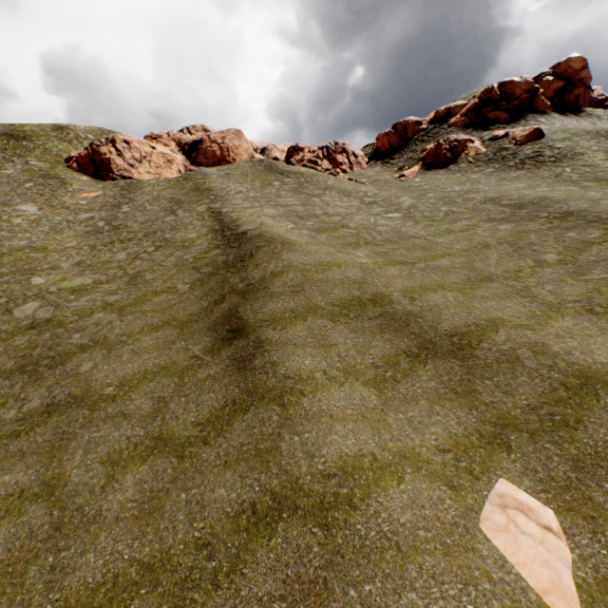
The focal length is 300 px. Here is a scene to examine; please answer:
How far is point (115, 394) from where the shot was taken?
10.7 meters

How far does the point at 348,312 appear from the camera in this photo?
12.6 meters

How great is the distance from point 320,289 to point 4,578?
12102 millimetres

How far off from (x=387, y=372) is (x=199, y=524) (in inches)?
260

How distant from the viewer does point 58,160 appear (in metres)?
43.8

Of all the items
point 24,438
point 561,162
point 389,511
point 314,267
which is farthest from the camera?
point 561,162

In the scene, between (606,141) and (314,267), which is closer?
(314,267)

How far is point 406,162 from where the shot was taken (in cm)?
4194

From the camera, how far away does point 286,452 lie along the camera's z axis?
7.64m

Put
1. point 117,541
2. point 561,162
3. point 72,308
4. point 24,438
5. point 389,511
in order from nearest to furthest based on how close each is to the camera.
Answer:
point 389,511 < point 117,541 < point 24,438 < point 72,308 < point 561,162

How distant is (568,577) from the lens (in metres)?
5.54

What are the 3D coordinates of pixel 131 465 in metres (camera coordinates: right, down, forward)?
(-4.75, 4.44, 8.38)

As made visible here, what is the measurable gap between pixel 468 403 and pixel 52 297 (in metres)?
21.0

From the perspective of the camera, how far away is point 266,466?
24.4ft

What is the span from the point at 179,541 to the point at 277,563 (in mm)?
2331

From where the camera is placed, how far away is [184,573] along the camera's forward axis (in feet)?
20.1

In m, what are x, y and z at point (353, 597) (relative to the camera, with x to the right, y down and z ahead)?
(0.87, 5.08, 5.27)

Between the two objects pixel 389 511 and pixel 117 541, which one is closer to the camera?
pixel 389 511

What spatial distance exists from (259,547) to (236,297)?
961cm

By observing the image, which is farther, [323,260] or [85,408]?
[323,260]

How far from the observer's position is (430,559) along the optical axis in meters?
5.67

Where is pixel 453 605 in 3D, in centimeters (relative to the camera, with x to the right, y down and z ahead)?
(252, 508, 512)

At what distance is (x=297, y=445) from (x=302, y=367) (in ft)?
9.05
